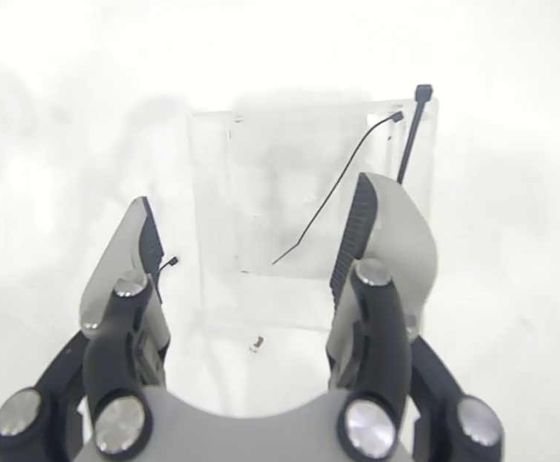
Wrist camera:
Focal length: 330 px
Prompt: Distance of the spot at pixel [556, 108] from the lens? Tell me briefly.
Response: Roughly 143 millimeters.

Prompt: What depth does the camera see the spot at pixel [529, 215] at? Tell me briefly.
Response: Roughly 158 millimeters.

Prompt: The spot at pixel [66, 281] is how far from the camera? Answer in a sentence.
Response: The camera is 217 millimeters from the spot at pixel [66, 281].

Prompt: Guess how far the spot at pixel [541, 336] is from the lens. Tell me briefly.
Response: Around 174 millimeters.

